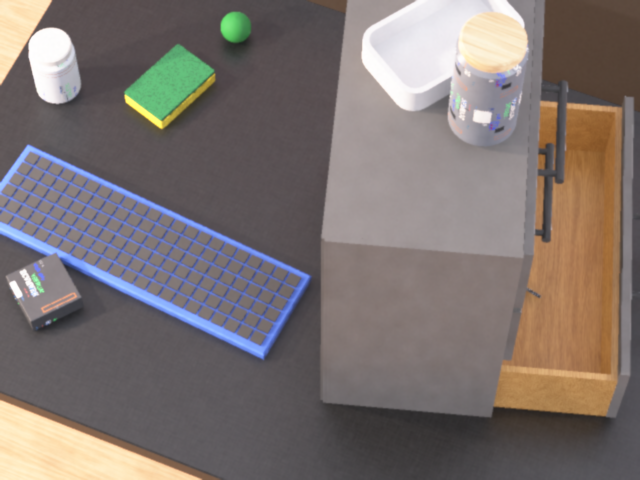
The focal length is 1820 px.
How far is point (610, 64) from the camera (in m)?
2.85
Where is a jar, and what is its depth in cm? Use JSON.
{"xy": [54, 65], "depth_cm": 242.7}
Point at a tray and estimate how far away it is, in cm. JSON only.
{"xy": [422, 48], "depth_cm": 204.9}
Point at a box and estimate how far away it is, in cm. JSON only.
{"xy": [45, 291], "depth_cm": 232.9}
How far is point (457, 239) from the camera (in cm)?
192.9
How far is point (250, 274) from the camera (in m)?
2.35
